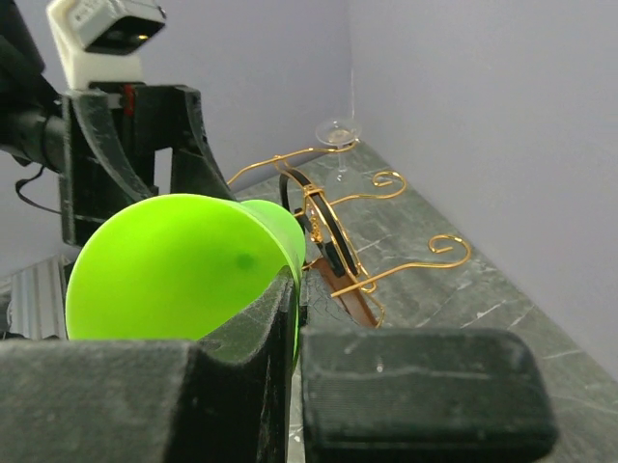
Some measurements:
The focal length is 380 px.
pixel 462,308 to pixel 115,291 depth separation: 51 cm.
direct distance pixel 462,308–pixel 275,285: 61 cm.
line length pixel 478,140 to pixel 103,61: 54 cm.
